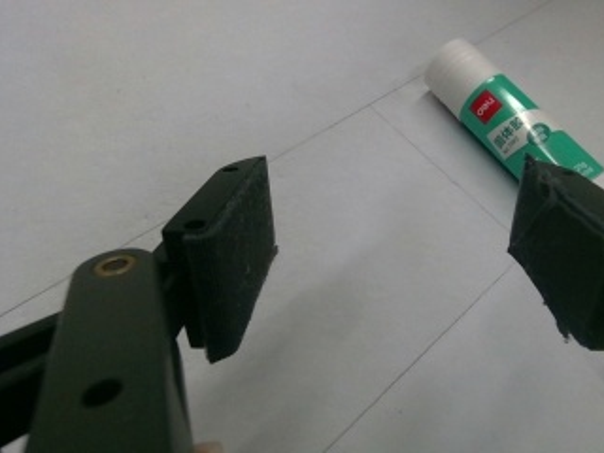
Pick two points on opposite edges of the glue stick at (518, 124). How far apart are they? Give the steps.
Real size ≈ 2.4 cm
Edge pixels: (491, 154), (536, 106)
Size in the image = √((536 - 491)² + (154 - 106)²) = 66 px
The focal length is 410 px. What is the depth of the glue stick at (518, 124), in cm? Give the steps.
Distance from the camera = focal length × real size / size in the image = 410 × 2.4 / 66 = 14.9 cm
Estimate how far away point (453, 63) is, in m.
0.17
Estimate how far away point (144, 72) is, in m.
0.18
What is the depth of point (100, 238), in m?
0.14
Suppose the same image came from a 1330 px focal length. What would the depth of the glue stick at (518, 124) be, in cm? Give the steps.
Distance from the camera = focal length × real size / size in the image = 1330 × 2.4 / 66 = 48.4 cm
